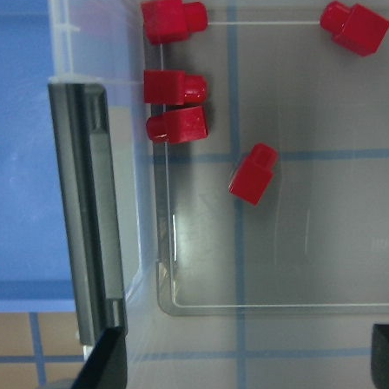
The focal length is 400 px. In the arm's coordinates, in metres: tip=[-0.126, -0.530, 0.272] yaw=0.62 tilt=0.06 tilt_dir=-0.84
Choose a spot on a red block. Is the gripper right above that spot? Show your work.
Red block: pixel (173, 20)
Where the gripper would land: (226, 201)
Offset right in the image: about -0.045 m
Offset up in the image: about 0.173 m
Image right, in the arm's axes = (cos(yaw), sin(yaw)) = (cos(0.62), sin(0.62)) = (0.814, 0.581)
Image up, in the arm's axes = (-sin(yaw), cos(yaw)) = (-0.581, 0.814)
Move = offset right * image right + offset up * image up = -0.045 * (0.814, 0.581) + 0.173 * (-0.581, 0.814) = (-0.137, 0.115) m
Goal = tip + move = (-0.126, -0.530) + (-0.137, 0.115) = (-0.263, -0.415) m
Length of the move = sqrt((-0.137)^2 + 0.115^2) = 0.179 m
Lined up (within 0.02 m)? 0.179 >= 0.02, so no
